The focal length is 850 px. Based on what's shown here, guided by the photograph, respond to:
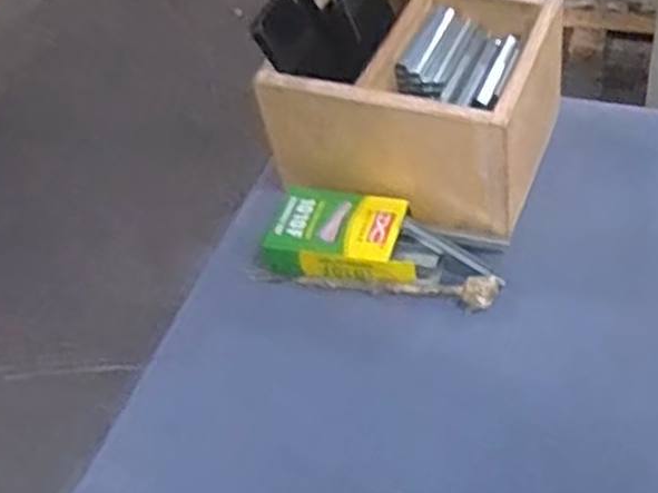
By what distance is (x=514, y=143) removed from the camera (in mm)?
688

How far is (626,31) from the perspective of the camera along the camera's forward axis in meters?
2.005

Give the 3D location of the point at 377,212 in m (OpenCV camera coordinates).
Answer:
(0.044, -0.029, 0.730)

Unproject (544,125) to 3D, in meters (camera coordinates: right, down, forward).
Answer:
(0.204, -0.115, 0.780)

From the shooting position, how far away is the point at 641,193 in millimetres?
717

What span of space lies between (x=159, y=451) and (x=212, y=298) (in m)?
0.127

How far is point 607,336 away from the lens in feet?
2.115

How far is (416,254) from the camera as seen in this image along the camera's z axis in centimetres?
71.4

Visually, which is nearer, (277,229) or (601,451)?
(601,451)

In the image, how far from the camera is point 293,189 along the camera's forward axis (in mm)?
775

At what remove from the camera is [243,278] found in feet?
2.388

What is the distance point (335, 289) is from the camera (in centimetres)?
72.0

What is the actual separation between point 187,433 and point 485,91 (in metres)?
0.371

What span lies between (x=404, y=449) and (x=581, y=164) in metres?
0.307

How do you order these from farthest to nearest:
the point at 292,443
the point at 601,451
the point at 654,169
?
the point at 654,169, the point at 292,443, the point at 601,451

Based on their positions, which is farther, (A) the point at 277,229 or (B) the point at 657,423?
(A) the point at 277,229

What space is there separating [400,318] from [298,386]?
97 mm

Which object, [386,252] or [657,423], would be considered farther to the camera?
[386,252]

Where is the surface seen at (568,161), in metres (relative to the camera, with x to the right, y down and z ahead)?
(0.222, -0.079, 0.761)

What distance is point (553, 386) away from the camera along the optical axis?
630 millimetres

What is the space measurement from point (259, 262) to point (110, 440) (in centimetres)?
18.0

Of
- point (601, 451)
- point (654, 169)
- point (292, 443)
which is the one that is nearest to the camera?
point (601, 451)

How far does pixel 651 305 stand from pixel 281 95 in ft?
1.134
